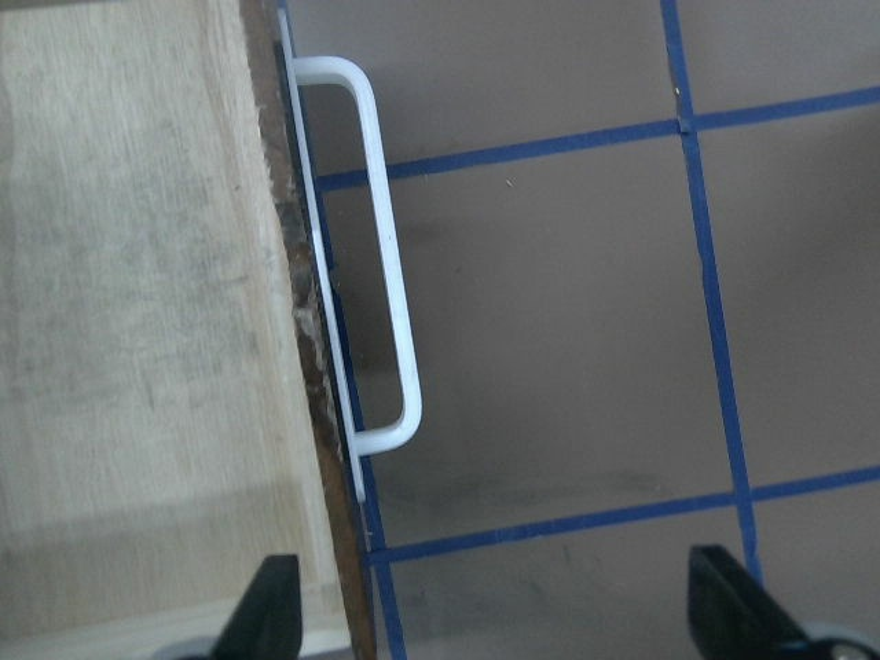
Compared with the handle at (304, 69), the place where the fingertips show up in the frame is lower.
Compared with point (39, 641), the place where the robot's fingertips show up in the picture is higher.
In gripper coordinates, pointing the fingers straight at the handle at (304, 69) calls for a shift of 6.9 cm left and 15.3 cm up.
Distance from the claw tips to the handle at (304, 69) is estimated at 20.4 cm.
